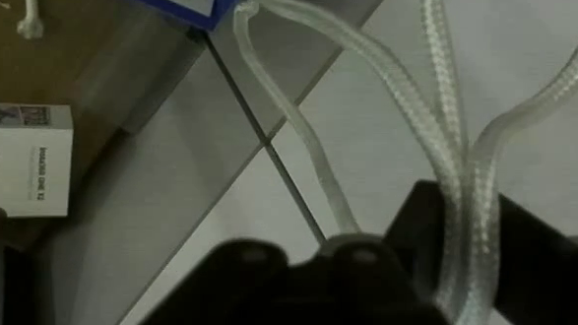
I need the actual distance from the point at (382, 271) to the point at (486, 73), not the on-screen one. Answer in a sentence.
A straight line from the point at (382, 271) to the point at (486, 73) would be 38.7 cm long.
Depth to the point at (486, 73), please. Answer in a sentence.
In camera coordinates, the point at (486, 73) has a depth of 48.1 cm.
What's the distance to the point at (382, 271) from the camera position? Answer in a sentence.
The point at (382, 271) appears at a camera distance of 12.0 cm.
Measure the point at (288, 236) to the point at (480, 285), straight line. Answer in a sentence.
As the crow flies, the point at (288, 236) to the point at (480, 285) is 41.9 cm.
Estimate depth: the point at (480, 285). Answer in a sentence.
The distance from the camera to the point at (480, 285) is 14.9 cm.
